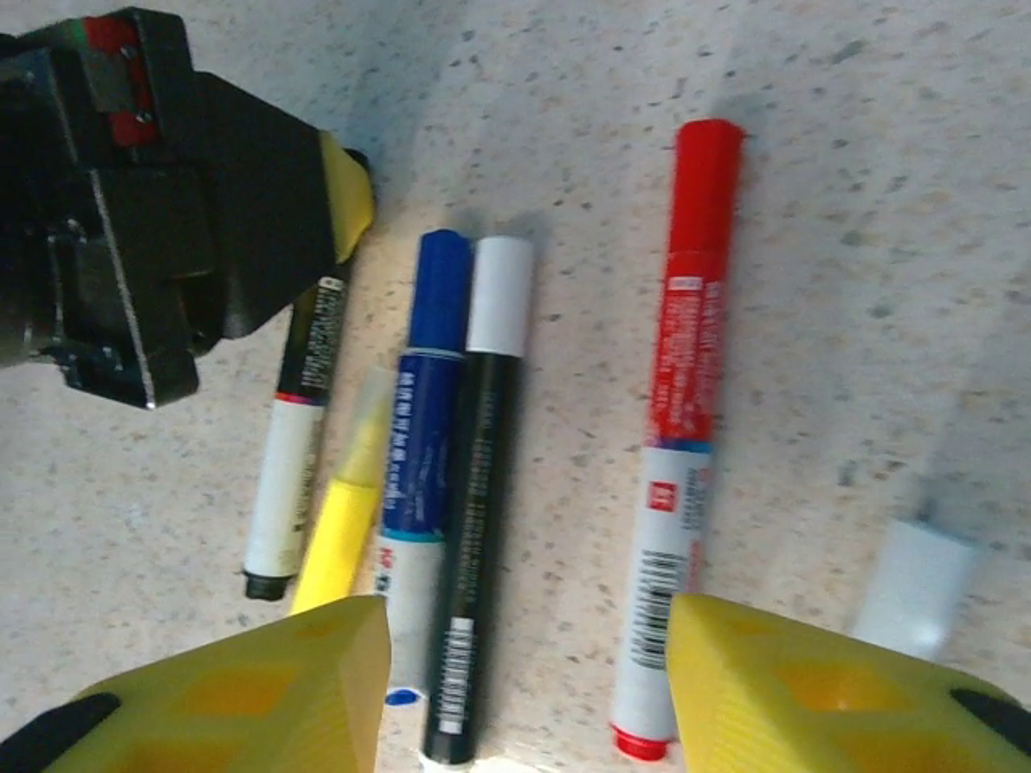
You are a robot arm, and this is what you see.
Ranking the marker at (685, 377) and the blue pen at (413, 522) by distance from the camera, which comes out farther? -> the blue pen
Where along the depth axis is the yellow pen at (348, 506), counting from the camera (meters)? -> approx. 0.186 meters
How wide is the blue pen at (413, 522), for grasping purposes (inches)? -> approx. 0.6 inches
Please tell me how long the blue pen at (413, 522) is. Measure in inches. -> approx. 5.1 inches
